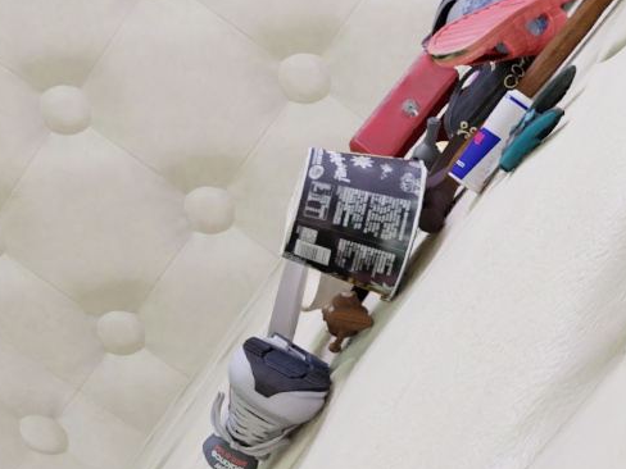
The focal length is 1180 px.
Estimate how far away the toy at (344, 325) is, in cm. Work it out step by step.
Opposite edges: (328, 349), (371, 316)
Real span ≈ 5.2 cm
Apparent span = √((371 − 328)² + (349 − 316)²) = 54 px
Depth = focal length × real span ÷ apparent span = 1180 × 5.2 ÷ 54 = 113.6 cm
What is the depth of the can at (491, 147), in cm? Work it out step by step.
Opposite edges: (525, 95), (461, 186)
Real span ≈ 9.7 cm
Apparent span = √((525 − 461)² + (186 − 95)²) = 111 px
Depth = focal length × real span ÷ apparent span = 1180 × 9.7 ÷ 111 = 103.1 cm
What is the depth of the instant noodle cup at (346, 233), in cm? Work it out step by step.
Opposite edges: (414, 159), (370, 292)
Real span ≈ 12.9 cm
Apparent span = √((414 − 370)² + (292 − 159)²) = 140 px
Depth = focal length × real span ÷ apparent span = 1180 × 12.9 ÷ 140 = 108.7 cm
